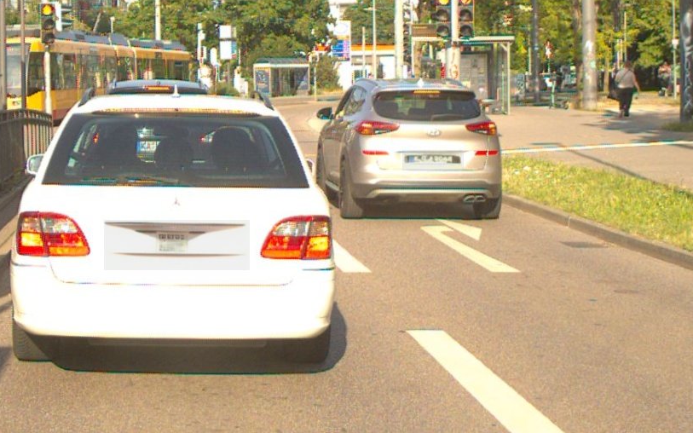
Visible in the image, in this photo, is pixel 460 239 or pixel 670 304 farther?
pixel 460 239

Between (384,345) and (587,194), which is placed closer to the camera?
(384,345)

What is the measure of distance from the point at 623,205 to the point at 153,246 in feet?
33.4

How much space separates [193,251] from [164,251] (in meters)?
0.15

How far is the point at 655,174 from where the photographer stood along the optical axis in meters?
20.4

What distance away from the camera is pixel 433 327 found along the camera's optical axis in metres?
9.07

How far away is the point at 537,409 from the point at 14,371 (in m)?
2.72

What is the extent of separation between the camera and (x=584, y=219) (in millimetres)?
15705

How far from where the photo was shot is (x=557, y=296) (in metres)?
10.7

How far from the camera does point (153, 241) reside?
6890 mm

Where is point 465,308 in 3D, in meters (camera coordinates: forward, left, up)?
(10.08, -0.84, -0.62)

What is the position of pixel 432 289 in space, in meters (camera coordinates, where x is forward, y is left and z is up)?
(10.91, -0.66, -0.53)

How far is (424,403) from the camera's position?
22.7 ft

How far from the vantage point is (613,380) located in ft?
25.2

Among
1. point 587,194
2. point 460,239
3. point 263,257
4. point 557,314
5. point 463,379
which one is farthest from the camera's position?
point 587,194

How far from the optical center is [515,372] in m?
7.78

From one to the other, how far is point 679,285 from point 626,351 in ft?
9.76

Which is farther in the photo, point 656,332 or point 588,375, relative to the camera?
point 656,332

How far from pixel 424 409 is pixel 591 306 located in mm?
3678

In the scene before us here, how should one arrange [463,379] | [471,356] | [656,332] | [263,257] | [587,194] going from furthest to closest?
[587,194]
[656,332]
[471,356]
[463,379]
[263,257]

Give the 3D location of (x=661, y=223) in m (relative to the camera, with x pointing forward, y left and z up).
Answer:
(14.74, -3.24, -0.05)

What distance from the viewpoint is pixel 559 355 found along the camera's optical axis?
8.32 meters

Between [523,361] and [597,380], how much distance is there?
588mm
